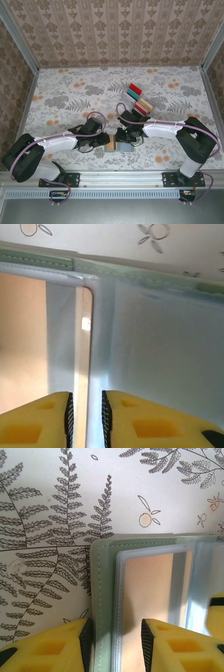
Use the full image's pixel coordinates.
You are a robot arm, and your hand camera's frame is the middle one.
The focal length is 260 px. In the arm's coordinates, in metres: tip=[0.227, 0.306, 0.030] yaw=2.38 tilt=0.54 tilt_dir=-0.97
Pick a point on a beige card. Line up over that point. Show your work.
Beige card: pixel (13, 337)
Going straight down, the gripper lands at: (103, 384)
Gap right in the image ≈ -0.043 m
Gap up in the image ≈ 0.012 m
Image right, in the arm's axes = (cos(yaw), sin(yaw)) = (cos(2.38), sin(2.38)) = (-0.724, 0.690)
Image up, in the arm's axes = (-sin(yaw), cos(yaw)) = (-0.690, -0.724)
Move = gap right × image right + gap up × image up = -0.043 × (-0.724, 0.690) + 0.012 × (-0.690, -0.724) = (0.023, -0.038) m
Target = tip + move = (0.227, 0.306) + (0.023, -0.038) = (0.250, 0.268) m
Distance to move = √(0.023² + (-0.038)²) = 0.044 m
Already lined up (within 0.02 m)? 0.044 ≥ 0.02, so no
